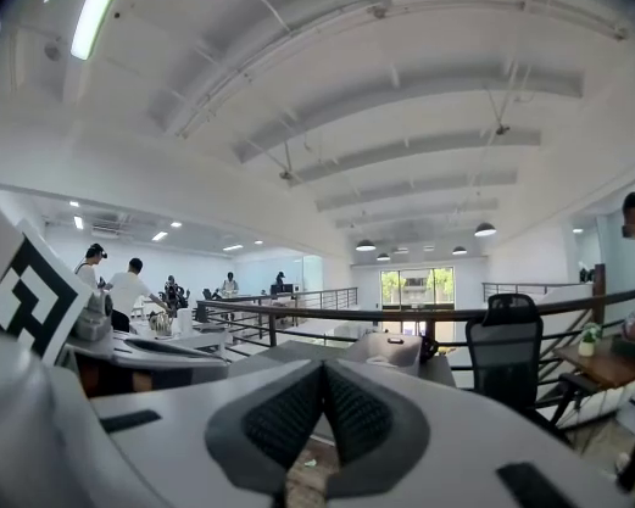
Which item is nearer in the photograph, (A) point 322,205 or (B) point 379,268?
(A) point 322,205

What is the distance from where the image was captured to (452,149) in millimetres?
2769

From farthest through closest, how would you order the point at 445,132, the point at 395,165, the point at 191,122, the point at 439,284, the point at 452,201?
the point at 439,284 > the point at 452,201 > the point at 395,165 > the point at 445,132 > the point at 191,122

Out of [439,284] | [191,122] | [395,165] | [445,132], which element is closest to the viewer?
[191,122]

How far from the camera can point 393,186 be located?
4.687 meters

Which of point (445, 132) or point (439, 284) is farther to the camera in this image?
point (439, 284)

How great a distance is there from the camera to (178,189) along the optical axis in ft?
7.862

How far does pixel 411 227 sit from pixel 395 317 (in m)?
5.884

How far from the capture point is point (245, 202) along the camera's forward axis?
11.377ft

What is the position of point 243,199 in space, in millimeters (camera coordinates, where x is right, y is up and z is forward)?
(-1446, 1077, 3425)

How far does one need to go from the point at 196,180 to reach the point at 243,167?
0.990 m

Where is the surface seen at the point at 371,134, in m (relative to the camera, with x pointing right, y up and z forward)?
(0.943, 2.177, 2.967)

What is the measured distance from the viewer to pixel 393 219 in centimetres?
584.9

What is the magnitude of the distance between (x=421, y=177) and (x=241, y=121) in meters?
4.143

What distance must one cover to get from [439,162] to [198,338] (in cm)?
521.8

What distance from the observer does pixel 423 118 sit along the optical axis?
2423 mm

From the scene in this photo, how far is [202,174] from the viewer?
274.1cm

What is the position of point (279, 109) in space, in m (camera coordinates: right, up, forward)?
(-0.564, 2.123, 2.321)

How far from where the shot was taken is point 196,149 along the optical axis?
261.3 centimetres

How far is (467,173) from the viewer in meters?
3.646

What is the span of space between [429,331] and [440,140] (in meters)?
3.608

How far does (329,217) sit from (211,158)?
13.752 ft

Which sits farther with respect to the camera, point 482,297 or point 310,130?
point 482,297
